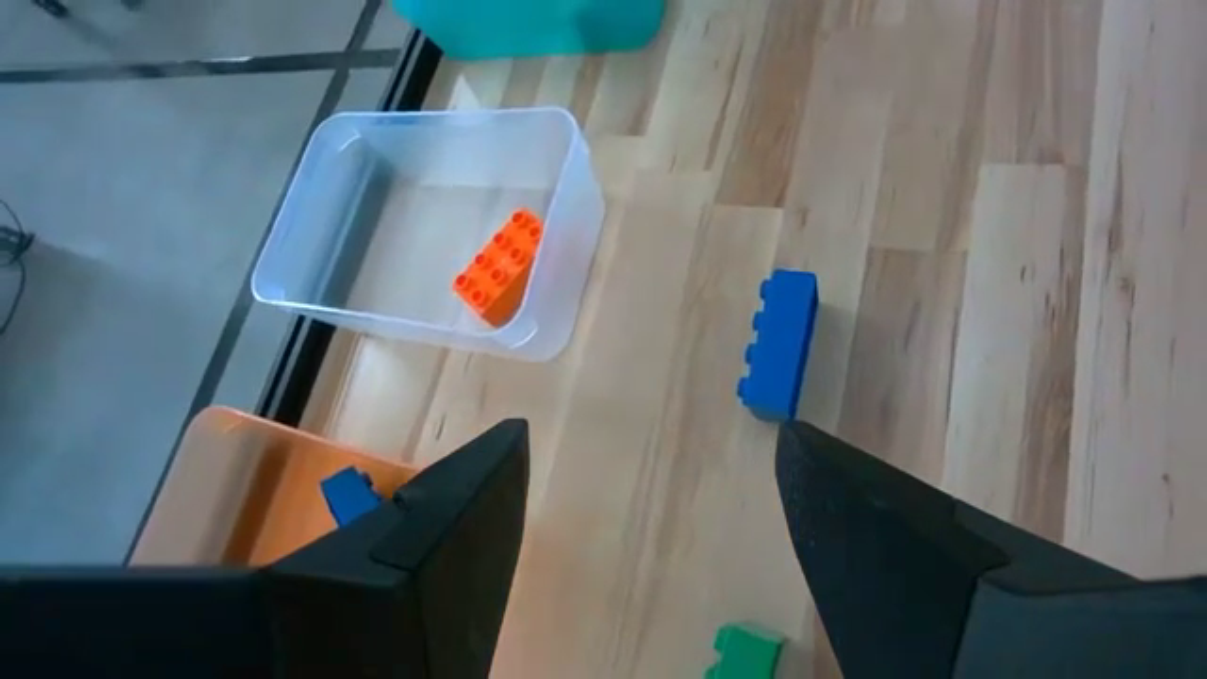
**In OpenGL-style texture coordinates with v = 0 at the bottom of the image, which has the smaller v, the blue block near 777,351 or the green block near 747,644?
[A] the blue block
[B] the green block**
[B]

**In a NumPy image array indexed as img[row, col] with row 0 at the top, is the row index of the blue block near 777,351 smaller than that of the green block near 747,644?
[A] yes
[B] no**
[A]

